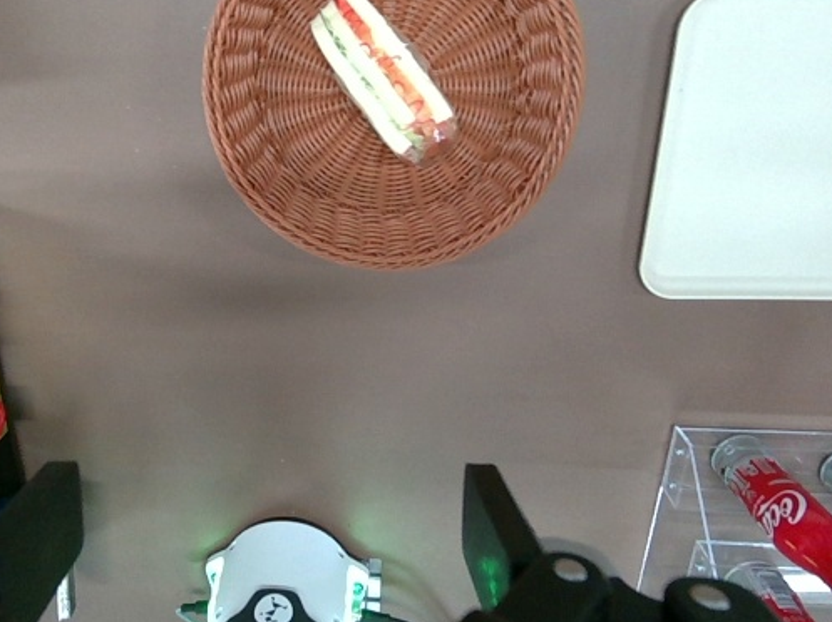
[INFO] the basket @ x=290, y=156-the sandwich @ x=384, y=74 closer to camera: sandwich
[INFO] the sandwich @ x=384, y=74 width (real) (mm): 54
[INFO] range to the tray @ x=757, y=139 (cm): 54.6
